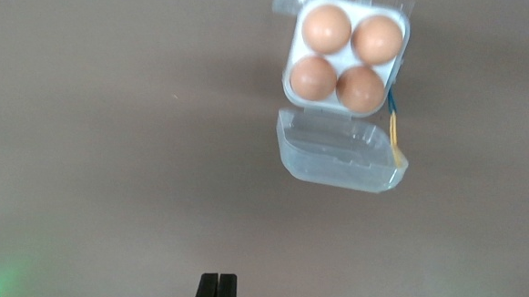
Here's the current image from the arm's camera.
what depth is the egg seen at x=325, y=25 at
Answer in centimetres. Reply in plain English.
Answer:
The camera sees the egg seen at x=325, y=25 at a depth of 31 centimetres.
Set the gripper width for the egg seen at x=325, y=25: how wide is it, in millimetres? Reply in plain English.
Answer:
Width-wise, the egg seen at x=325, y=25 comes in at 41 millimetres.
